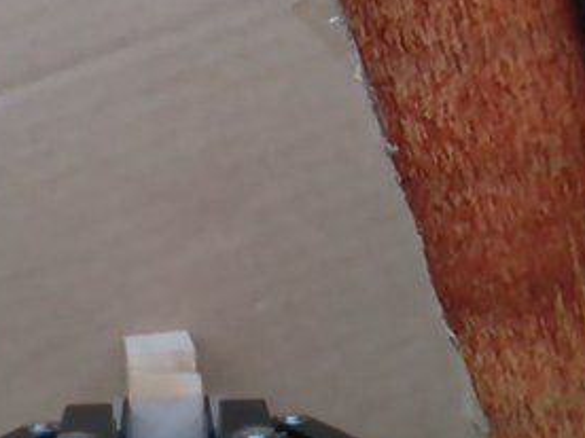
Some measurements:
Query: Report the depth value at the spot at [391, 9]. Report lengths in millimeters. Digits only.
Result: 301
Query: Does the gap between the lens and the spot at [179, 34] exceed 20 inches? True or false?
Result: false
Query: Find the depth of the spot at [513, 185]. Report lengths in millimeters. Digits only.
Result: 320
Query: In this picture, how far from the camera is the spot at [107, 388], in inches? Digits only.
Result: 11.5
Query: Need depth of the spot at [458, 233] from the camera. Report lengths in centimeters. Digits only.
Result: 31.8
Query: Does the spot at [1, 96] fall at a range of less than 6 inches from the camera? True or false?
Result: false
